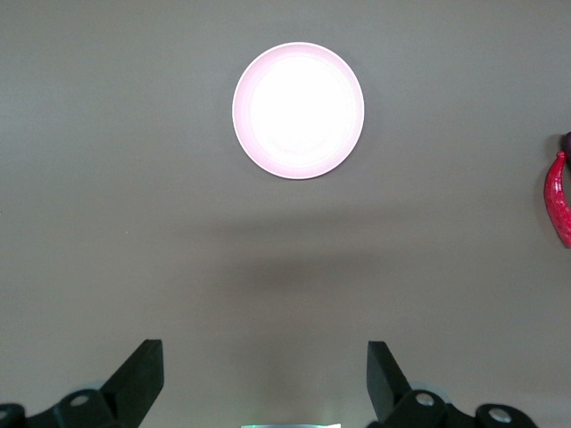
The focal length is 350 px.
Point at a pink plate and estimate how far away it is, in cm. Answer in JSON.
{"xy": [298, 106], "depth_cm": 53.0}
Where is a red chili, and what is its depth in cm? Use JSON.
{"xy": [556, 201], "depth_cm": 53.0}
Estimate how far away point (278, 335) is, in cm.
61.8
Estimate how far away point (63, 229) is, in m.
0.593
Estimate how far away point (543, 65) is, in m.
0.513
